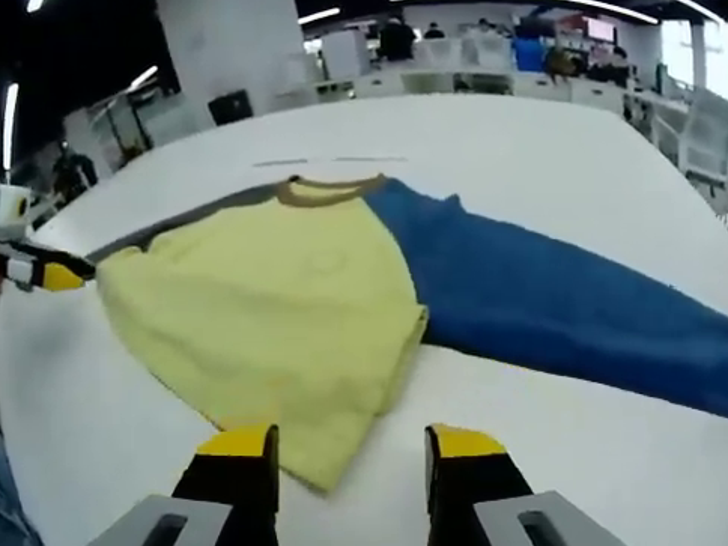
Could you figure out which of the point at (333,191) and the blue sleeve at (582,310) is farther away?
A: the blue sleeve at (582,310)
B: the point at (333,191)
B: the point at (333,191)
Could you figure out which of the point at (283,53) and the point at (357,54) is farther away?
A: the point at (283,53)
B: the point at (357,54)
A: the point at (283,53)
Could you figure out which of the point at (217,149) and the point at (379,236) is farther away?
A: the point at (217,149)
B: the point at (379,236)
A: the point at (217,149)
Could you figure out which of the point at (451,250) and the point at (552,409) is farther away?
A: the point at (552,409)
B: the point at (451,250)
B: the point at (451,250)
